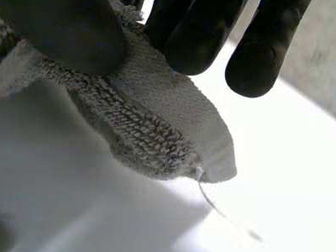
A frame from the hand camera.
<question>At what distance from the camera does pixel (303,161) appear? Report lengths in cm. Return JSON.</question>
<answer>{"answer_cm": 46.5}</answer>
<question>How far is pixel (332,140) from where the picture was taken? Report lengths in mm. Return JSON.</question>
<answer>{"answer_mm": 566}</answer>
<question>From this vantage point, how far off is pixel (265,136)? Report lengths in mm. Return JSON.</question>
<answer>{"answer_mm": 473}</answer>
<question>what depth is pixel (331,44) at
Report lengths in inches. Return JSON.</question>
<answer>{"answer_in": 24.2}</answer>
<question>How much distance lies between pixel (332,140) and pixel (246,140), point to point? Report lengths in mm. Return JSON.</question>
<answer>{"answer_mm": 208}</answer>
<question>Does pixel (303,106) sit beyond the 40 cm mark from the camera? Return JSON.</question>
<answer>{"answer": true}</answer>
